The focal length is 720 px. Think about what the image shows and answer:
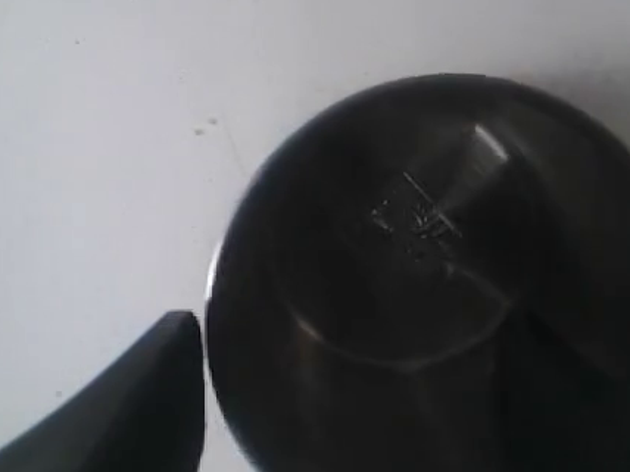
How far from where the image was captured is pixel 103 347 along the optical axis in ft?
0.66

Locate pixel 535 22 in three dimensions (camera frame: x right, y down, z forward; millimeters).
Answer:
(59, -57, 188)

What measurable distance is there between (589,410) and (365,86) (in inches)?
4.82

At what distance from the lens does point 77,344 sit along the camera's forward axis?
7.94 inches

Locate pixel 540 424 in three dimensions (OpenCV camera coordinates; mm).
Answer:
(30, 24, 97)

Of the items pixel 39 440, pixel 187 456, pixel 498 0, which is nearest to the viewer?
pixel 39 440

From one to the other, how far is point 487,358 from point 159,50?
0.11 metres

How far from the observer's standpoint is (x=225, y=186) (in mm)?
195

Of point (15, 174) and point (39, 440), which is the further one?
point (15, 174)

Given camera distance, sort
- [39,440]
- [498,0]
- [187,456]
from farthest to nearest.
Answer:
[498,0] > [187,456] > [39,440]

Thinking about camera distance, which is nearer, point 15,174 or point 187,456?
point 187,456

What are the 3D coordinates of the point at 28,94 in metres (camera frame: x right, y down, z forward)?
(-0.075, -0.037, 0.193)

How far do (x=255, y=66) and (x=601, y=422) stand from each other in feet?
0.44

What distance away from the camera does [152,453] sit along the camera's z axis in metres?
0.09

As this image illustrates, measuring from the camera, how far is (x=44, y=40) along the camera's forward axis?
191mm

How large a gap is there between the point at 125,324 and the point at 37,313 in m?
0.02

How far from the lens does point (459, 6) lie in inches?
7.40

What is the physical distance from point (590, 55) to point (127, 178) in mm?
129

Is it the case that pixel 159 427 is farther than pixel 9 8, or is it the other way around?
pixel 9 8

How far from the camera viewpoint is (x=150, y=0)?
0.620 ft

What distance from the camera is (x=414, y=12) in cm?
18.8

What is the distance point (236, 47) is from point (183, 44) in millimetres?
14

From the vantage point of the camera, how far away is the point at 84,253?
7.81 inches
